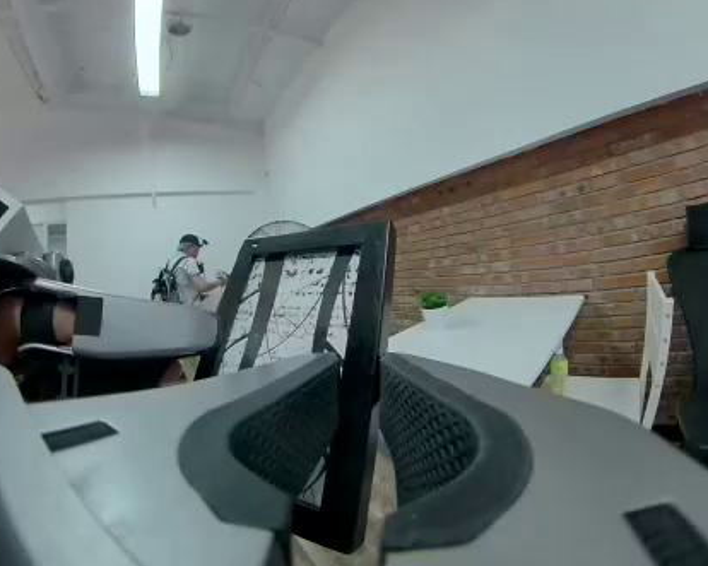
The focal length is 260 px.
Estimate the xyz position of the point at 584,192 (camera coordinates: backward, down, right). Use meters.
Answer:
(-0.813, -0.331, 0.958)

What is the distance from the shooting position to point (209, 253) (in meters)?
2.898

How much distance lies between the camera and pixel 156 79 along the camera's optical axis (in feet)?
4.787

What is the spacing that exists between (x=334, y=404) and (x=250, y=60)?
3.022 m

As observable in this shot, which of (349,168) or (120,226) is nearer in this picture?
(349,168)

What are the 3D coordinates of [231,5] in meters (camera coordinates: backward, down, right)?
(-1.177, -2.042, -0.979)

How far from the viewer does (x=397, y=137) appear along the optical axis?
4.505ft

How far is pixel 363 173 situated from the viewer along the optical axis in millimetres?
1693

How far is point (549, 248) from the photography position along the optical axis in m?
0.995

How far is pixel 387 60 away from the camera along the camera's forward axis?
4.110ft

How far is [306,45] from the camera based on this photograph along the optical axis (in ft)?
5.828

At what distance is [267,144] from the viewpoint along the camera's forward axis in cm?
307.6

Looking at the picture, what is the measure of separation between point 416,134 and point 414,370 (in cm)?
147.9

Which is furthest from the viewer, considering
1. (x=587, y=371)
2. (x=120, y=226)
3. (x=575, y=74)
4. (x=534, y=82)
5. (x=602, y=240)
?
(x=120, y=226)

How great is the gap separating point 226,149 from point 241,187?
22.06 inches

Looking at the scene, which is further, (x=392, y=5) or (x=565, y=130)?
(x=392, y=5)

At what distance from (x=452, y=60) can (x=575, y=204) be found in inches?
36.01

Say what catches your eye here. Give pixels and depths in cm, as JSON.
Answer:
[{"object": "white table", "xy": [488, 330], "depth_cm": 89.4}]
